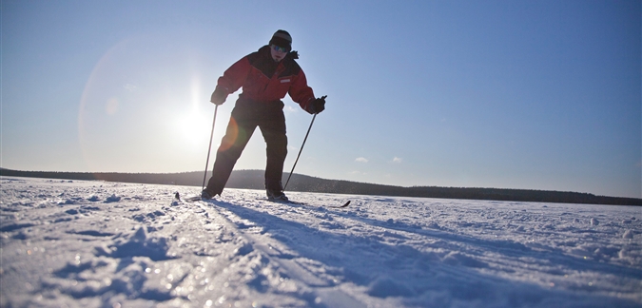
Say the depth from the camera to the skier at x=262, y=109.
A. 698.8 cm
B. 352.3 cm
B
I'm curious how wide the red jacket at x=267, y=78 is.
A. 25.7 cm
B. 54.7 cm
B
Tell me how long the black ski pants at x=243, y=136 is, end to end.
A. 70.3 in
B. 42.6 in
B
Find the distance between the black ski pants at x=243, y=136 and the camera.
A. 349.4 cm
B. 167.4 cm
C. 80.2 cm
A
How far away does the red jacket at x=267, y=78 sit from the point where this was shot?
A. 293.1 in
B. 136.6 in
B
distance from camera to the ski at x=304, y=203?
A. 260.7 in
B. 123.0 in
B
